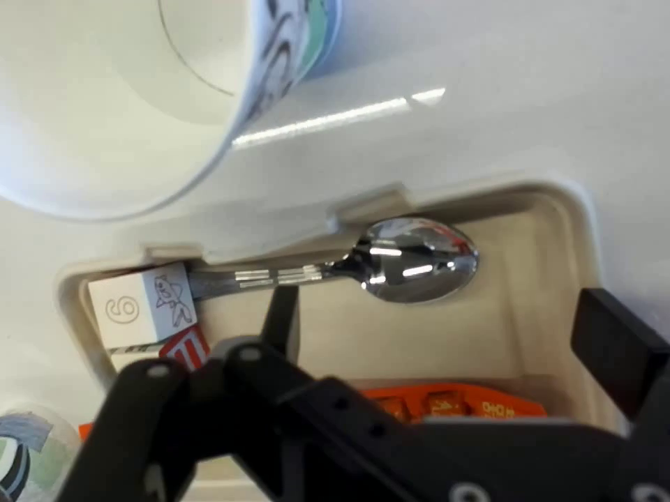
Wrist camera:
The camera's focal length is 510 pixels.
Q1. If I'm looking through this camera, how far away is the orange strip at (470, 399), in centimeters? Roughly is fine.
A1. That's 22 cm.

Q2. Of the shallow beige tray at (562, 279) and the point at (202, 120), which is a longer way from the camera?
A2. That would be the shallow beige tray at (562, 279).

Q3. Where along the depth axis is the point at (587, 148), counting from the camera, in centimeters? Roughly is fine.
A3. Around 18 cm.

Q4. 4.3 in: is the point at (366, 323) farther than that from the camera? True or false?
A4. true

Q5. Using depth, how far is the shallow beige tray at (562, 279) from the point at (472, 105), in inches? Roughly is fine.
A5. Approximately 3 in.

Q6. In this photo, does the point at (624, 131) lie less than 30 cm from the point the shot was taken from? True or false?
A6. true

